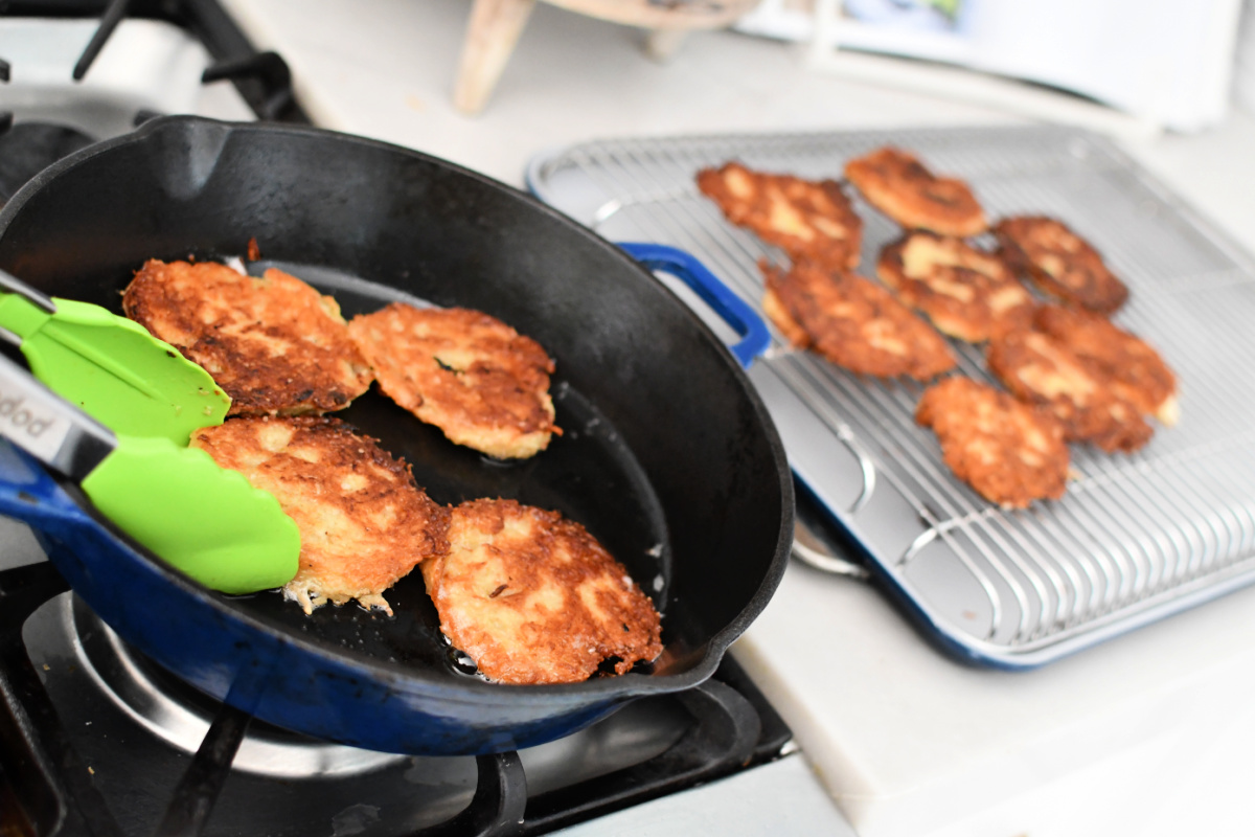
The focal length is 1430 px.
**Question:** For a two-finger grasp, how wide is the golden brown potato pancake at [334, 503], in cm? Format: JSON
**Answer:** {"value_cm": 8.1}

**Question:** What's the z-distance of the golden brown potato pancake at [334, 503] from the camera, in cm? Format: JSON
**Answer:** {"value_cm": 49.8}

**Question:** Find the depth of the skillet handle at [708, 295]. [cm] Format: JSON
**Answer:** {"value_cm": 60.6}

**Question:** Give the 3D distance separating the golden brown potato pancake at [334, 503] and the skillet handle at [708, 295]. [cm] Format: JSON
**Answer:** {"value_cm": 19.2}

